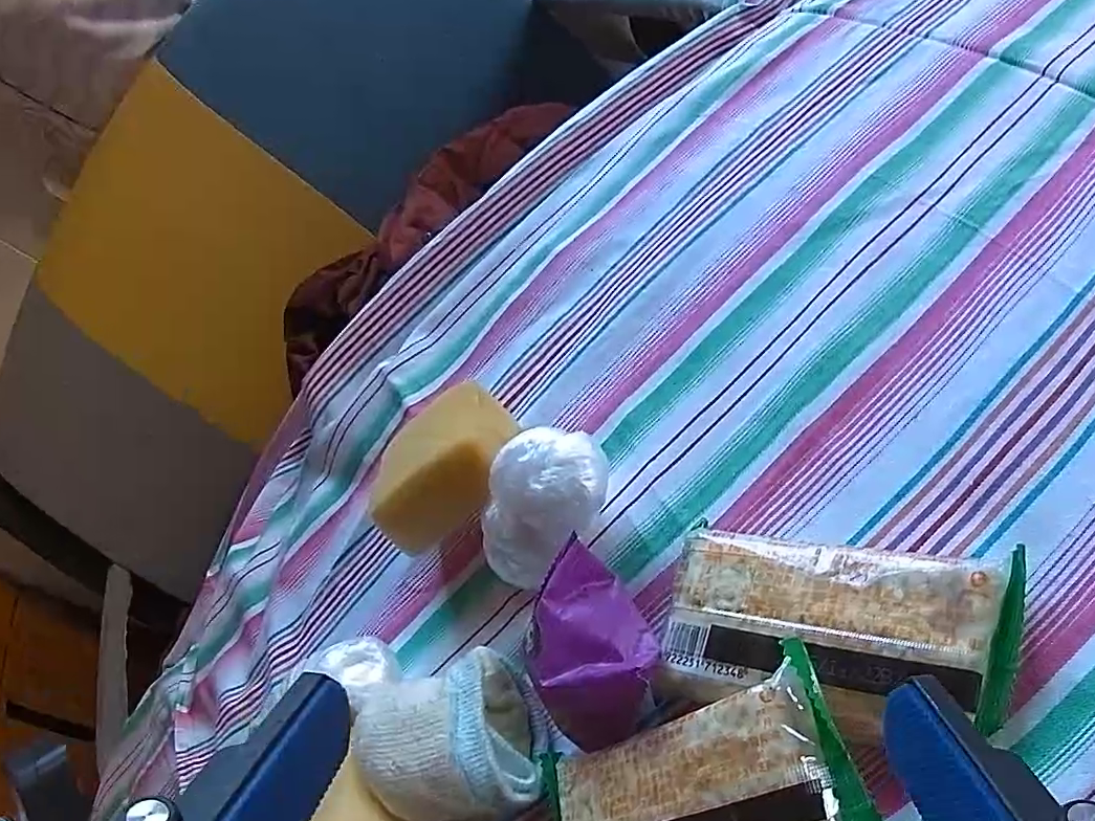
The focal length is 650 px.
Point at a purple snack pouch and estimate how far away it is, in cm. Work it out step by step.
Position in the image: (593, 651)
Edge pixels: (533, 680), (639, 611)
Size in the image = √((639 - 533)² + (680 - 611)²) = 126 px
Physical size ≈ 3.8 cm
Distance = focal length × physical size / size in the image = 650 × 3.8 / 126 = 19.6 cm
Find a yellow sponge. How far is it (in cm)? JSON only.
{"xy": [436, 467], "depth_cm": 24.0}
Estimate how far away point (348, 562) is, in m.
0.331
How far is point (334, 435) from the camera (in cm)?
36.8
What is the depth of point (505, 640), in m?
0.247
